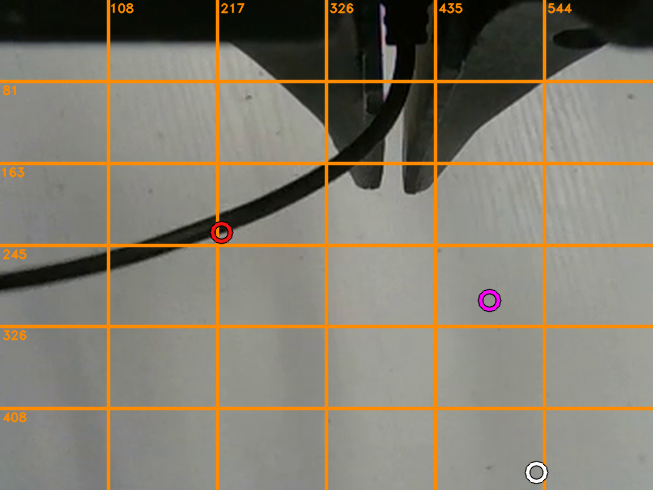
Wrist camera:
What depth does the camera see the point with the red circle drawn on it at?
30.3 cm
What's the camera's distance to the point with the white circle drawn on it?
30.9 cm
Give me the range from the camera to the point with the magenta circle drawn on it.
30.7 cm
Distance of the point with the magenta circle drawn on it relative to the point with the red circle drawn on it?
11.5 cm
